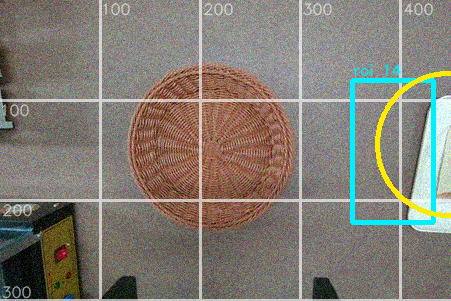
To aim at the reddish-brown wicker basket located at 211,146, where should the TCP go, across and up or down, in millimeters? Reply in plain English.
The alignment correction needed for the reddish-brown wicker basket located at 211,146 in the gripper's own frame is 58 mm left and 58 mm up.
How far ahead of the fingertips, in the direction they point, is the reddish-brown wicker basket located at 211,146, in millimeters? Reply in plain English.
The reddish-brown wicker basket located at 211,146 lies ahead of the gripper tips, along the gripper axis, by 422 mm.
